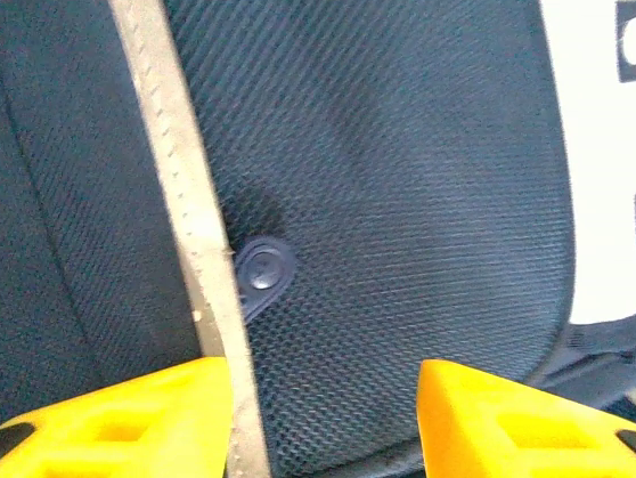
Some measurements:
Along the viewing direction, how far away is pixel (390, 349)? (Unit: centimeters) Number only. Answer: 11.0
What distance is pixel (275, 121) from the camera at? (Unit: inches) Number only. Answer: 3.7
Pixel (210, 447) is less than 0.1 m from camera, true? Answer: Yes.
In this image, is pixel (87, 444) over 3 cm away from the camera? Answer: Yes.
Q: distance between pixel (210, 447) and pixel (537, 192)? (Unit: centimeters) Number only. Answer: 10.6
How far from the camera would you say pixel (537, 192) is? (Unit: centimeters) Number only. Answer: 12.5
